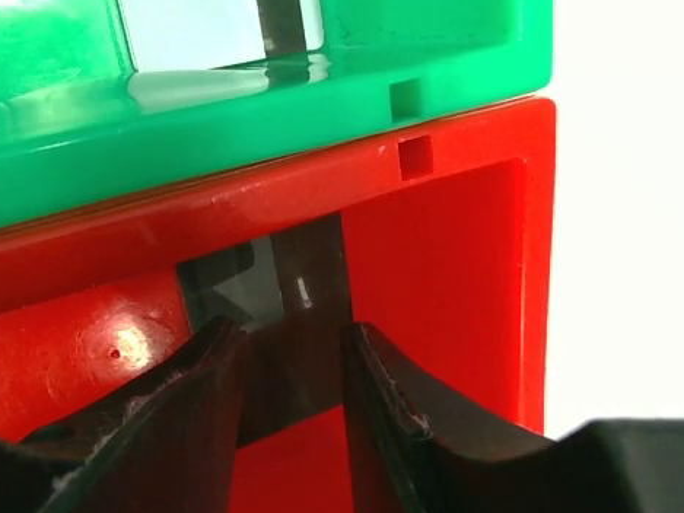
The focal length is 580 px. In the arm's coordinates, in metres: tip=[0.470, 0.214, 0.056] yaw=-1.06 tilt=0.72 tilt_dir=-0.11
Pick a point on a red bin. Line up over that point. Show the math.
Red bin: at (451, 248)
Spot straight below the gripper: (249, 301)
Offset right in the image ≈ 0.026 m
Offset up in the image ≈ 0.027 m
Image right, in the arm's axes = (cos(yaw), sin(yaw)) = (cos(-1.06), sin(-1.06)) = (0.489, -0.872)
Image up, in the arm's axes = (-sin(yaw), cos(yaw)) = (0.872, 0.489)
Move = offset right × image right + offset up × image up = 0.026 × (0.489, -0.872) + 0.027 × (0.872, 0.489) = (0.036, -0.009) m
Target = tip + move = (0.470, 0.214) + (0.036, -0.009) = (0.506, 0.205) m
Distance to move = √(0.036² + (-0.009)²) = 0.037 m
Lined up to begin with (within 0.02 m)? 0.037 ≥ 0.02, so no
